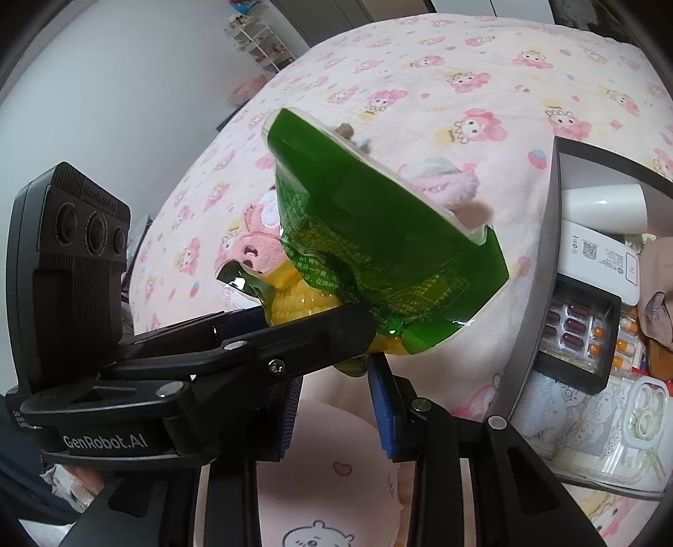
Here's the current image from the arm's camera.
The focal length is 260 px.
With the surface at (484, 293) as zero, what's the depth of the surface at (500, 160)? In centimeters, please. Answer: 13.9 centimeters.
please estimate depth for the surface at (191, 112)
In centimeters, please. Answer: 151.5 centimeters.
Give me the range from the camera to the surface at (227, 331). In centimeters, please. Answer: 13.1 centimeters.
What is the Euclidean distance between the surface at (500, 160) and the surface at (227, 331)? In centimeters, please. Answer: 32.4 centimeters.
